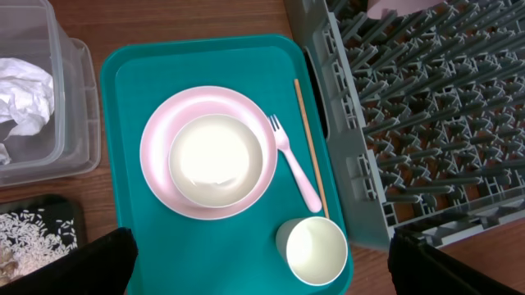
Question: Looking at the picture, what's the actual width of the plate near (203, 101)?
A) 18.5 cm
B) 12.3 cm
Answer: A

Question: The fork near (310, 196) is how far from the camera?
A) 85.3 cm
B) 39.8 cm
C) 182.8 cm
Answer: B

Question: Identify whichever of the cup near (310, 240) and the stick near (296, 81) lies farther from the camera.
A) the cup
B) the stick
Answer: B

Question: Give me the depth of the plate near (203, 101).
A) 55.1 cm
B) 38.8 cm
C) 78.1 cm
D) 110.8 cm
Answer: B

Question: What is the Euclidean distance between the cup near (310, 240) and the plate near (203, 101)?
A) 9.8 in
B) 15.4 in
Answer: A

